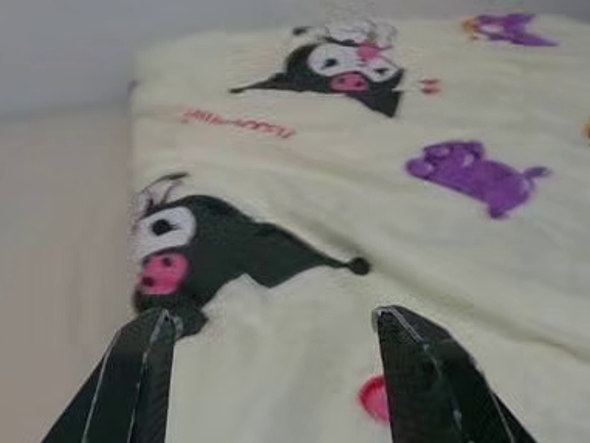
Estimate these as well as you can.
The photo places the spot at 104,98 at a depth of 35.5 in.
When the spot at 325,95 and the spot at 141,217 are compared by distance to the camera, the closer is the spot at 141,217.
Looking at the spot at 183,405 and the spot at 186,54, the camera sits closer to the spot at 183,405.
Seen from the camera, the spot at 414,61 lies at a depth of 32.4 in.
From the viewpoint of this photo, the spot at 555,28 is 34.3 in away.
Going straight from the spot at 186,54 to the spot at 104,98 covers 5.6 in.
